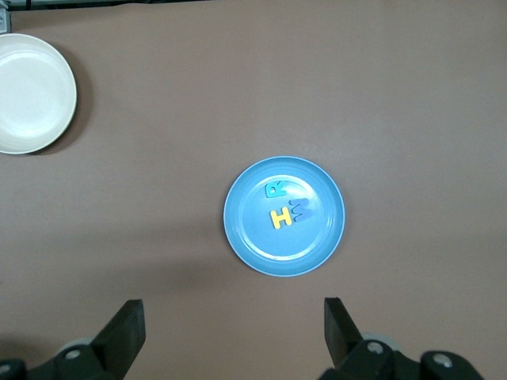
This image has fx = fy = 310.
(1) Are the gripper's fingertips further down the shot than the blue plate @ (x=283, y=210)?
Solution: Yes.
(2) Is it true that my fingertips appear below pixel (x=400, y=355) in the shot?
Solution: No.
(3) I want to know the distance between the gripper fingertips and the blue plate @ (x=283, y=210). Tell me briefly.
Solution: 358mm from the fingertips.
